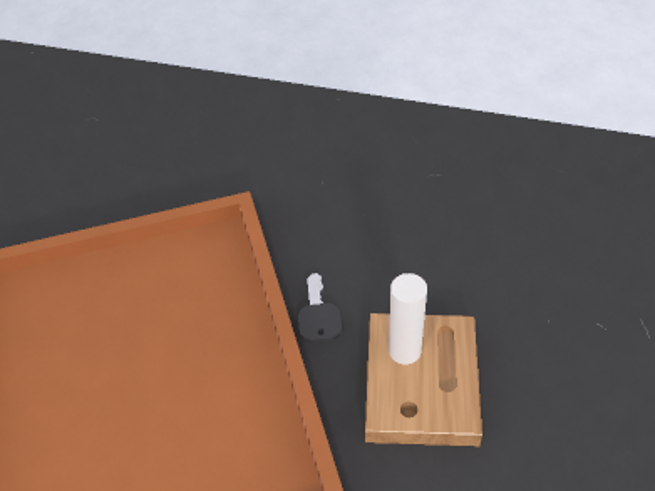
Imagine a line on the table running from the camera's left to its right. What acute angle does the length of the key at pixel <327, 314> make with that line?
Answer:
84°
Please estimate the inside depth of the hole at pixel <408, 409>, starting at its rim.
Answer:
9mm
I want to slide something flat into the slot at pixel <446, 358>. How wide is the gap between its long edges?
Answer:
9mm
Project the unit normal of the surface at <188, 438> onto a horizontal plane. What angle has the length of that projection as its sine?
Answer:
0°
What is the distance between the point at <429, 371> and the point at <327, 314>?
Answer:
67mm
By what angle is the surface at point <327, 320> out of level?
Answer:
1°
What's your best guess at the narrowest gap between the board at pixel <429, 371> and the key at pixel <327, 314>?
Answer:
15mm
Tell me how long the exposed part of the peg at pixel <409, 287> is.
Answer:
53mm
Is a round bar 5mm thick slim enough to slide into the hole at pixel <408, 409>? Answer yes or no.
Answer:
yes
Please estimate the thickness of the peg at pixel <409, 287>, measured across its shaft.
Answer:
17mm
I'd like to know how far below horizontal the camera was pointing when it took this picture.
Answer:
50°
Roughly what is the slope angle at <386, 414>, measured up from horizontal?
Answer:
0°
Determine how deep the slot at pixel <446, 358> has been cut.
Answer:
4mm
